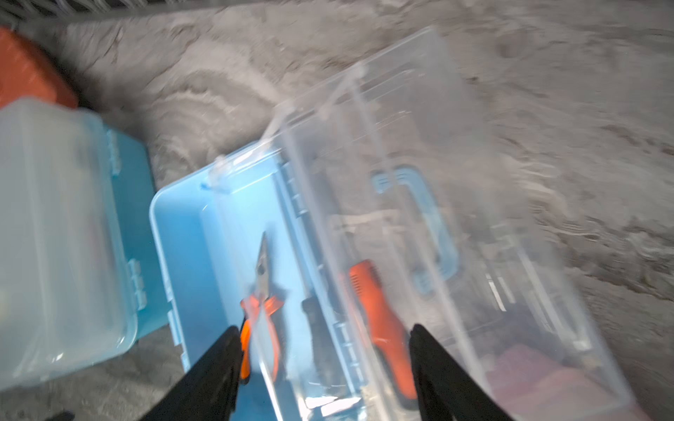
* **side shift to align with the lid at (68,320) (centimeters; use signs: + is right):** -25.7
* **the lid at (68,320) offset from fingertips along pointing direction (centimeters):** 9.7
